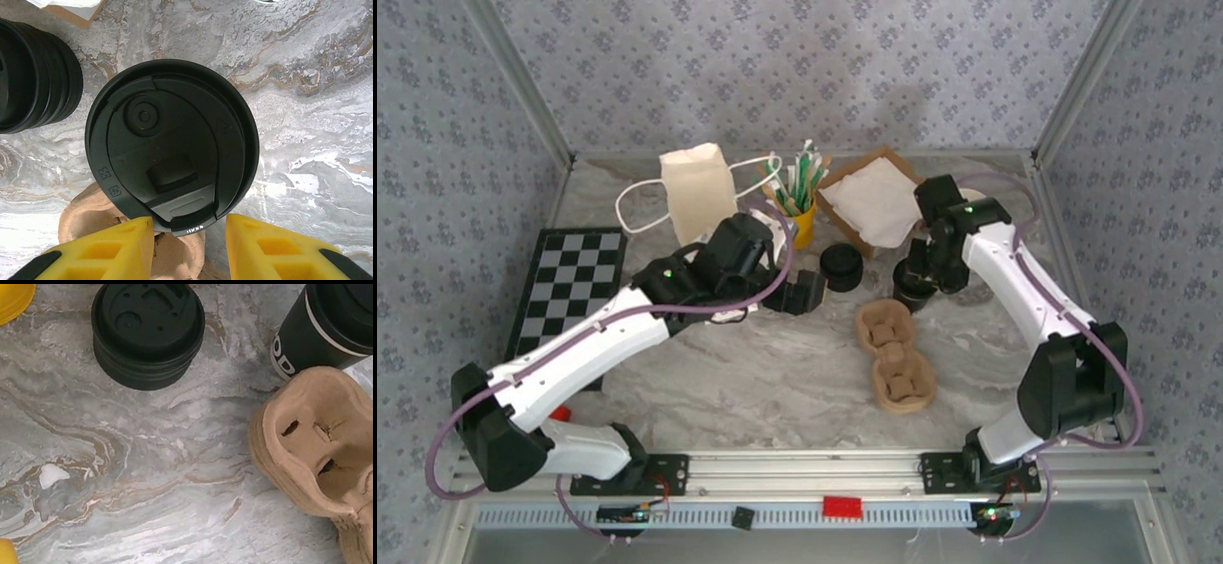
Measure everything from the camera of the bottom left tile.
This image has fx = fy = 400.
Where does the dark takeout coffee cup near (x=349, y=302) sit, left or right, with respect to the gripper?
right
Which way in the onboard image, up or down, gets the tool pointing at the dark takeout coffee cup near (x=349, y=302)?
up
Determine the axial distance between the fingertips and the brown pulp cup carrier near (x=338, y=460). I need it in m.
roughly 0.225 meters
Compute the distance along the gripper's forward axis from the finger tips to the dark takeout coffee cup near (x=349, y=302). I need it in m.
roughly 0.220 meters
